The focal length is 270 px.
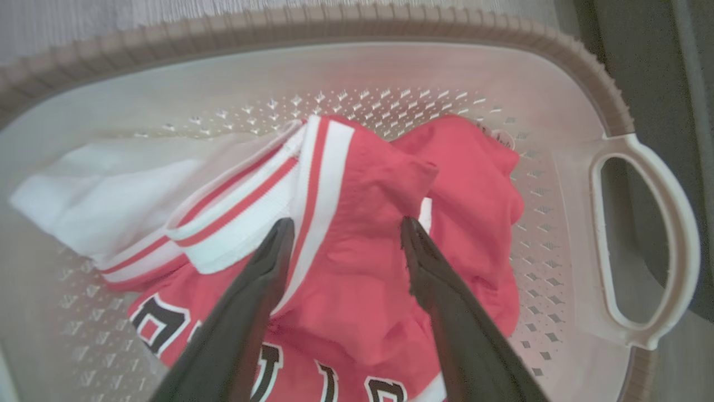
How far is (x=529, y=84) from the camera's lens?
136mm

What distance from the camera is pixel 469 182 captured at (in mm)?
153

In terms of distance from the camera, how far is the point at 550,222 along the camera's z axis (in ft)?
0.582

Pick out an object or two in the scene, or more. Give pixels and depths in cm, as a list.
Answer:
- jersey (334, 312): 12.6 cm

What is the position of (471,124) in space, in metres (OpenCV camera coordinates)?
(0.070, -0.040, 0.163)

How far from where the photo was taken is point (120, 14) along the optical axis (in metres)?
0.231

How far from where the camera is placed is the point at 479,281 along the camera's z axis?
17.5 cm

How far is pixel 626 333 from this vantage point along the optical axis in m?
0.145

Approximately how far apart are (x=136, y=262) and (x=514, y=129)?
215 millimetres

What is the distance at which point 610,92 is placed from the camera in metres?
0.120

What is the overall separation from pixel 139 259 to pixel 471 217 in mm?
169

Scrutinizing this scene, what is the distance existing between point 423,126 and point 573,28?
0.296 metres

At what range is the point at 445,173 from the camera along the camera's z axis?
0.498ft

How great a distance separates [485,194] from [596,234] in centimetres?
7.3

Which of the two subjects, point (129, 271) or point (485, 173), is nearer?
point (129, 271)

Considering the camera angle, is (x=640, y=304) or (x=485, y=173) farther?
(x=640, y=304)

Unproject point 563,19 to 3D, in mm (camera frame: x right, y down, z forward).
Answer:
(251, -207, 315)

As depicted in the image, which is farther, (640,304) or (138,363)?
(640,304)
